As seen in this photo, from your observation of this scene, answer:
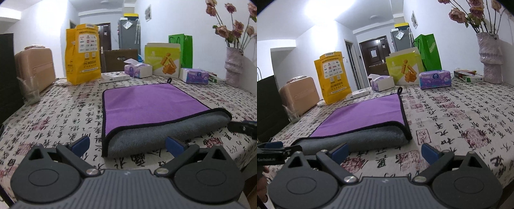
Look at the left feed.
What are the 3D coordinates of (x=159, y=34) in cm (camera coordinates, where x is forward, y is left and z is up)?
(173.3, -53.5, 124.2)

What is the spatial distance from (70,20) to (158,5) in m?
2.701

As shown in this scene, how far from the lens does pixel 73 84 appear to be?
0.573 meters

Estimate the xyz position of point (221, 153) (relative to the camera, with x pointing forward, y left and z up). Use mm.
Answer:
(65, -70, -34)

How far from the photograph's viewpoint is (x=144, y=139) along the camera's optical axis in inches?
7.01

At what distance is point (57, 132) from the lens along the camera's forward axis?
225 mm

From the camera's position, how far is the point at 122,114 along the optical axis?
0.924ft

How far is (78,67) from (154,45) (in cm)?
43.6

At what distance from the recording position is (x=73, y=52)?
0.514 meters

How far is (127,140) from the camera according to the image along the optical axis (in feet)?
0.572

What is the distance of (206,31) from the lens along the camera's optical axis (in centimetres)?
74.0

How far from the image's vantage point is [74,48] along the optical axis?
1.660 feet

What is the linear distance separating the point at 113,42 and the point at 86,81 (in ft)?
14.570

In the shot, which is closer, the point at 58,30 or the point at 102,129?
the point at 102,129

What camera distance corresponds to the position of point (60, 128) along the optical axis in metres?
0.238

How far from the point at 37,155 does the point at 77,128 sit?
176 millimetres

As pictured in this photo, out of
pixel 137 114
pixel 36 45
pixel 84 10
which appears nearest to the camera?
pixel 137 114

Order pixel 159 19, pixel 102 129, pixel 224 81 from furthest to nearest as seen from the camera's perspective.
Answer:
pixel 159 19 > pixel 224 81 > pixel 102 129

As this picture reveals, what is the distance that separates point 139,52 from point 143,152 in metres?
3.256

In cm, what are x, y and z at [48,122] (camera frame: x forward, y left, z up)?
(26.3, 20.8, -3.9)

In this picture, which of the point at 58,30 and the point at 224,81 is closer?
the point at 224,81

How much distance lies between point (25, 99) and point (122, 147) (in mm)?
511
